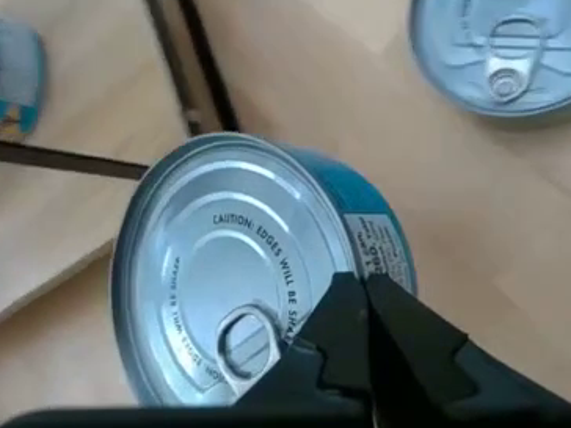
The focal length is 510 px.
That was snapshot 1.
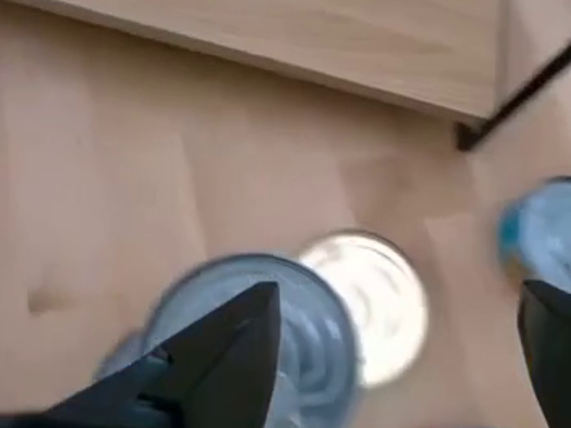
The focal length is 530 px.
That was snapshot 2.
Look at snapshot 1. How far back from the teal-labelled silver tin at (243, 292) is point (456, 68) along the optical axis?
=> By about 2.6 inches.
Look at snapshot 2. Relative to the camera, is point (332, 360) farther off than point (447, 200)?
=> No
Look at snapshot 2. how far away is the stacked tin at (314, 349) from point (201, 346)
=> I get 5.4 inches.
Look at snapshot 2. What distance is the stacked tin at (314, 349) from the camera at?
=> Estimated at 8.2 inches.
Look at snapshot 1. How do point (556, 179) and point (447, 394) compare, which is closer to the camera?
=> Should be point (447, 394).
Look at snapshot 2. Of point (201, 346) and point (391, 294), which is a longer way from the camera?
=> Point (391, 294) is more distant.
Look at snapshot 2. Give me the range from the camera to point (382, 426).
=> The camera is 11.9 inches from point (382, 426).
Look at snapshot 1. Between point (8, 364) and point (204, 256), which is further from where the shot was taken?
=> I think point (8, 364).
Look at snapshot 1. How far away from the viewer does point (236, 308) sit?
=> I'd say 5.2 inches.
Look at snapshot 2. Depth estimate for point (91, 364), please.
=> That's 11.6 inches.
